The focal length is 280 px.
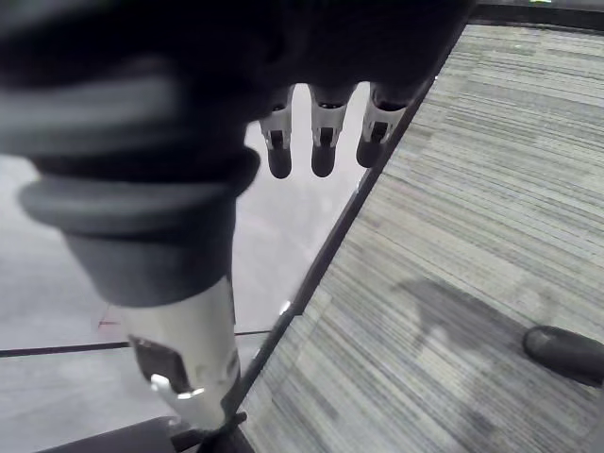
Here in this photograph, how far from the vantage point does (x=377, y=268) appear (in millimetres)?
665

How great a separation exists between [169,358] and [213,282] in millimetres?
23

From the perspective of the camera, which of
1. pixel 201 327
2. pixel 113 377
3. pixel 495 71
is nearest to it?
pixel 201 327

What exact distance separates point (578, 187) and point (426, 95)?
369mm

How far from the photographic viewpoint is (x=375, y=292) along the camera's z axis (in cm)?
65.6

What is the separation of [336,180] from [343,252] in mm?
198

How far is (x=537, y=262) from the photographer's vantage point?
0.491m

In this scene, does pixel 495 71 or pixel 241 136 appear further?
pixel 495 71

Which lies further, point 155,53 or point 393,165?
point 393,165

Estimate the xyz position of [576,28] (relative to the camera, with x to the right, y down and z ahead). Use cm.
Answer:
(53.6, -39.8, 51.3)

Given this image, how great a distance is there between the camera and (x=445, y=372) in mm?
537

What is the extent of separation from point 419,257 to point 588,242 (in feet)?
0.870

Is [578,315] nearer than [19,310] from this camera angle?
No

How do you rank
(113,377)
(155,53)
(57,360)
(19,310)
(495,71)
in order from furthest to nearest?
1. (495,71)
2. (113,377)
3. (57,360)
4. (19,310)
5. (155,53)

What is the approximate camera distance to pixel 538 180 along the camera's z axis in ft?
1.687

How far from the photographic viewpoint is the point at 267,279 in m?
0.638

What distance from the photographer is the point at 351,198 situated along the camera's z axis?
2.283ft

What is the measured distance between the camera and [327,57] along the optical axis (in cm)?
6.3

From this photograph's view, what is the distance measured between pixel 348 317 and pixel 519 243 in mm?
372

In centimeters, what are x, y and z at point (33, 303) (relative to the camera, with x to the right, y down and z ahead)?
(-32.4, 8.1, 35.0)

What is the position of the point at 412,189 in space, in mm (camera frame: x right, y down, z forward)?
(275, -113, 656)

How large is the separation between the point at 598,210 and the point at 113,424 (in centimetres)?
94.1

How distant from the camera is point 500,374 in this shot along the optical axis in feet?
1.600
